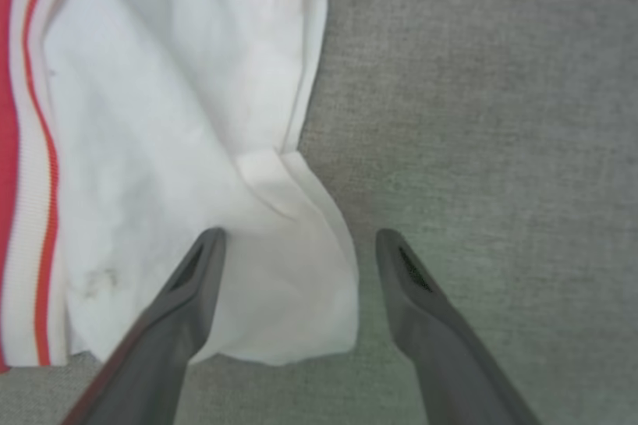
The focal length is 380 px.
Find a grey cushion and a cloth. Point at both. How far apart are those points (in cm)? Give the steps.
Grey cushion: at (551, 125), depth ≈ 11.3 cm
Cloth: at (188, 27), depth ≈ 10.4 cm
Gap across the image ≈ 10.9 cm
Depth gap = 11.3 - 10.4 = 0.9 cm
Total distance = sqrt(gap across the image^2 + depth gap^2) = sqrt(10.9^2 + 0.9^2) = 10.9 cm
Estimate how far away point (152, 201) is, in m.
0.106
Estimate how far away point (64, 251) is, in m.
0.108
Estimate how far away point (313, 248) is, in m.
0.108
